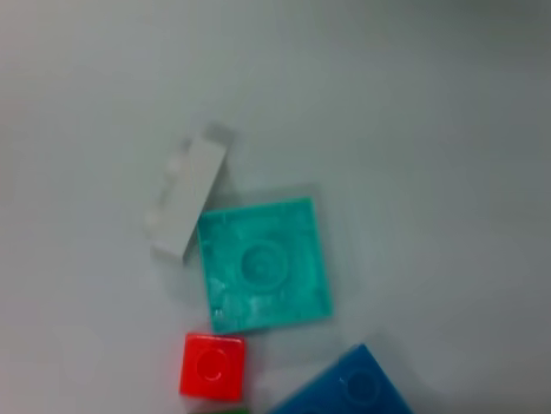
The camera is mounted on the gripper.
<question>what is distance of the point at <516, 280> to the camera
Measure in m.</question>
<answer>0.202 m</answer>
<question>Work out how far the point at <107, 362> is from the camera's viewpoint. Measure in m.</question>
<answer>0.187 m</answer>
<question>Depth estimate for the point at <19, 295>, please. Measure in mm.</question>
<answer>188 mm</answer>
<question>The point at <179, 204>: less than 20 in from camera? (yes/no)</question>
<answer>yes</answer>
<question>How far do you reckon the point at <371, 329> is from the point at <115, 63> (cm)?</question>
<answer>10.4 cm</answer>
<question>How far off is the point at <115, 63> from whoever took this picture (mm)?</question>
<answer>204 mm</answer>
